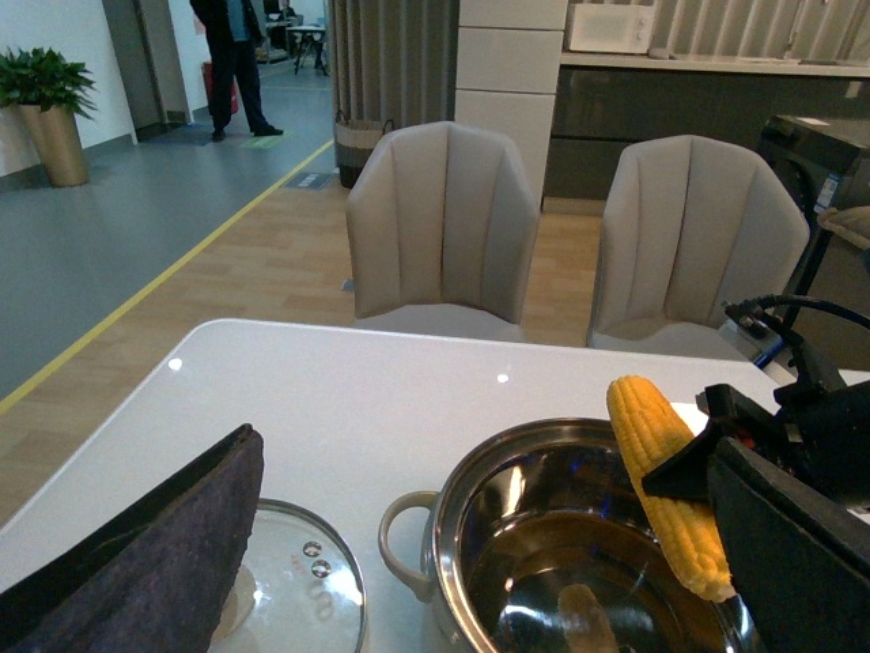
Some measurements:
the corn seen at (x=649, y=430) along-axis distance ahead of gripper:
7.0 in
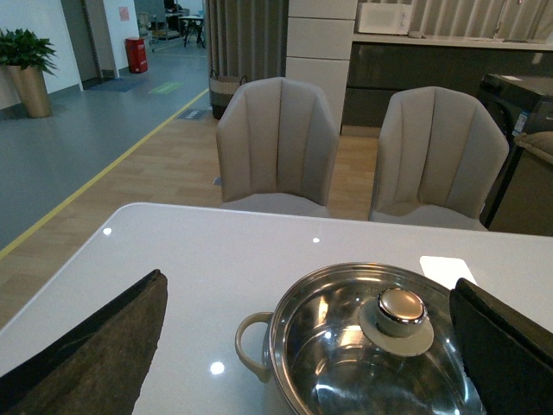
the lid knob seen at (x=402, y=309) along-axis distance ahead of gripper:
5.7 in
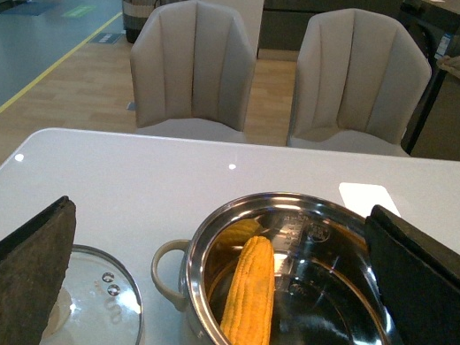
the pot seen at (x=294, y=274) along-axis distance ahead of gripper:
8.6 in
